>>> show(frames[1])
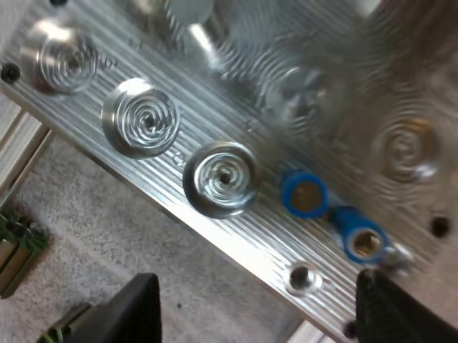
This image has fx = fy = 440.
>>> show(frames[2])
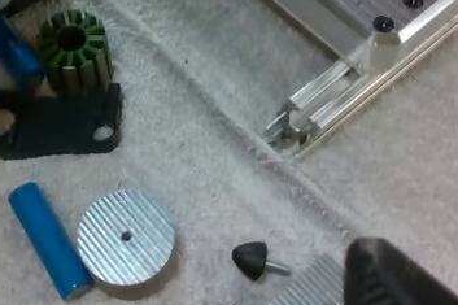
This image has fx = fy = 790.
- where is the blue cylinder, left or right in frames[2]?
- left
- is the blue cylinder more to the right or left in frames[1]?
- right
